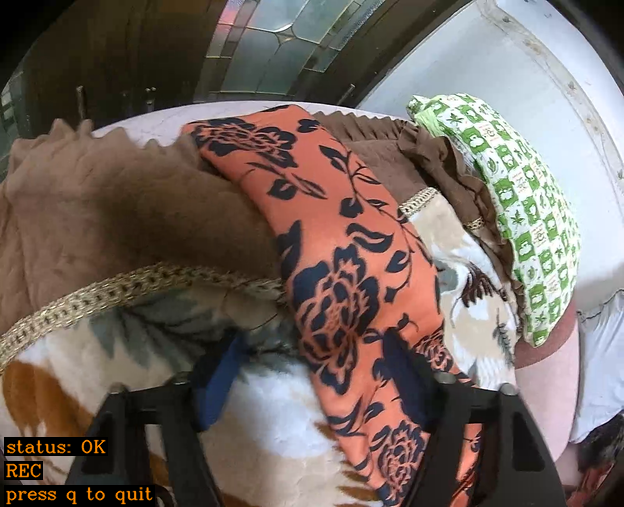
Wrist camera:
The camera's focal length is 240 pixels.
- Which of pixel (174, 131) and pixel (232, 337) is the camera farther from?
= pixel (174, 131)
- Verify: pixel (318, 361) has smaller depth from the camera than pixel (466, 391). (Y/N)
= N
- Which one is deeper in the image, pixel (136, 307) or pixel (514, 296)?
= pixel (514, 296)
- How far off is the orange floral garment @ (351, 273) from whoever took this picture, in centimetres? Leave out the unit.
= 11.4
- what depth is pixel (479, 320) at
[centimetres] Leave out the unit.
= 26.9
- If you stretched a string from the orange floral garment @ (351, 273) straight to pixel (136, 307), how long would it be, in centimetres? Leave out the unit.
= 10.6
